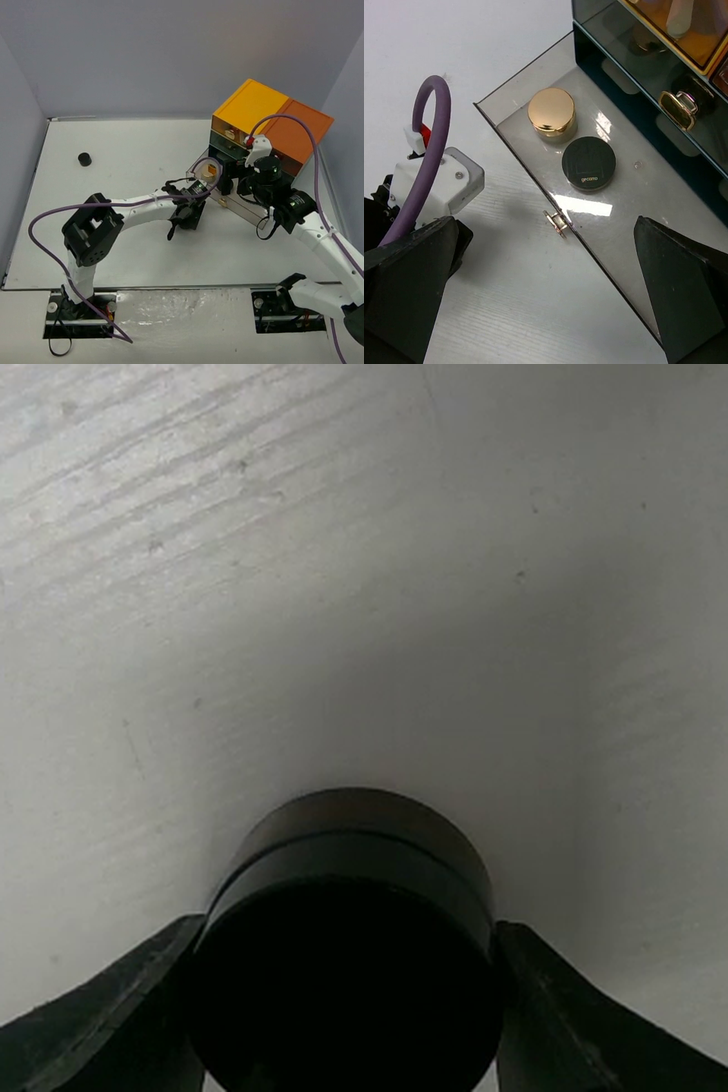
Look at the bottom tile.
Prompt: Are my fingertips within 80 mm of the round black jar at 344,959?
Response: yes

